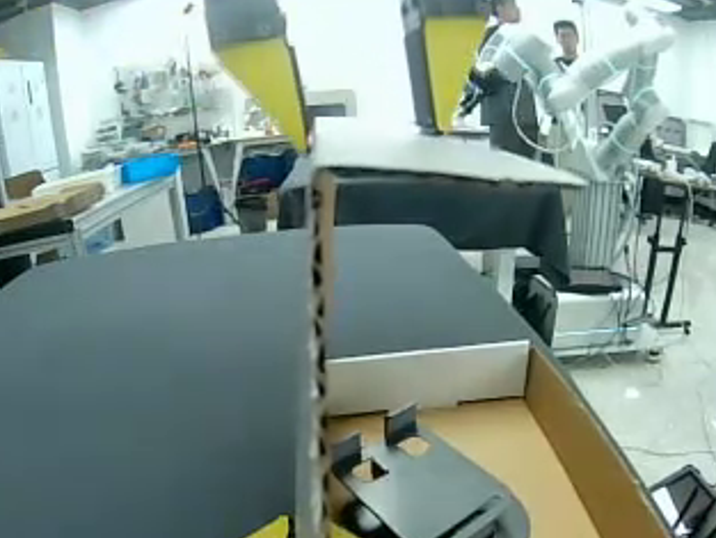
point (412, 456) depth value (m) = 0.2
3D distance between point (284, 62) and point (618, 186) (m) = 2.0
estimated depth of point (147, 149) (m) = 4.3
distance camera to point (618, 186) (m) = 1.8
further back: point (648, 106) or point (371, 202) = point (648, 106)
